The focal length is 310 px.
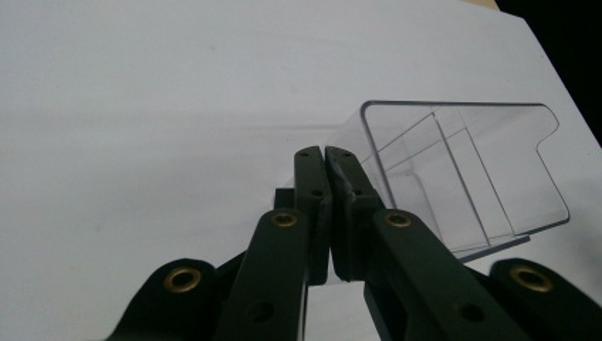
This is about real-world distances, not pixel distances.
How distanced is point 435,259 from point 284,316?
3.2cm

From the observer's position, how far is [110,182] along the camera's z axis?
16.3cm

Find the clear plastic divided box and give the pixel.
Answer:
(462, 171)

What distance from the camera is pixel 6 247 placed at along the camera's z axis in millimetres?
137

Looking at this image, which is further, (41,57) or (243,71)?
(243,71)

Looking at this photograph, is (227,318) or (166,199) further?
(166,199)

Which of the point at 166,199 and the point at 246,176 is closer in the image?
the point at 166,199

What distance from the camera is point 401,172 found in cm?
24.1

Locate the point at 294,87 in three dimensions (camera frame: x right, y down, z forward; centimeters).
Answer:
(-0.5, -6.4, 23.6)

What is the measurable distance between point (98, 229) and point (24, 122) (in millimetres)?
69

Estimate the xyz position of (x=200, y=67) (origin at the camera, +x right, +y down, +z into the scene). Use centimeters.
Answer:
(-6.9, -7.1, 21.1)

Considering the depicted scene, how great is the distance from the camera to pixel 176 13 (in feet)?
0.72

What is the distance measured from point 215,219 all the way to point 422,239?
0.435 feet

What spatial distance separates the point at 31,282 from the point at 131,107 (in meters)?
0.10

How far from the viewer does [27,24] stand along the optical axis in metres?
0.18

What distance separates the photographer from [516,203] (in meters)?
0.29

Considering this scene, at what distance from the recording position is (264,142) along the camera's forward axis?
20.7cm

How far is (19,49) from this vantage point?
171mm
